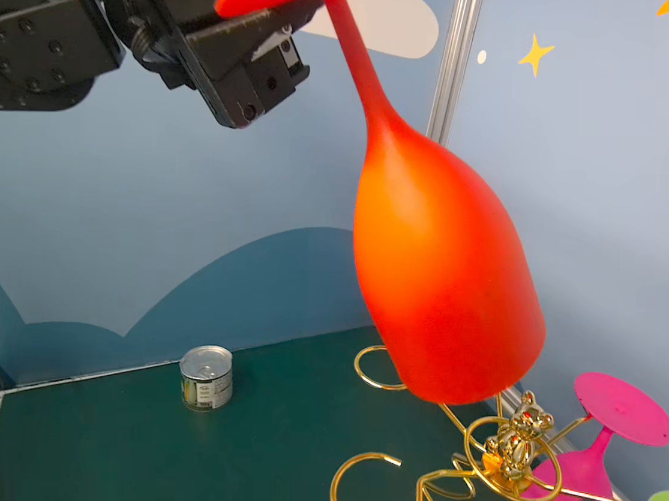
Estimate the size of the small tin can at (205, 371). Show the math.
True span ≈ 9.4 cm
Endpoints: (205, 346), (207, 410)
Span in the image = sqrt((207 - 205)^2 + (410 - 346)^2) = 64 px
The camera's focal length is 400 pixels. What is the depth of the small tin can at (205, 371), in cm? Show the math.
Depth = focal length * true span / span in the image = 400 * 9.4 / 64 = 58.8 cm
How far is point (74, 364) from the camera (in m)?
0.69
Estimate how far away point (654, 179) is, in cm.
49.8
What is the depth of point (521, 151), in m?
0.66
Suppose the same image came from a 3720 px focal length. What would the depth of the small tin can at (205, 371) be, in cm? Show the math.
Depth = focal length * true span / span in the image = 3720 * 9.4 / 64 = 546.4 cm
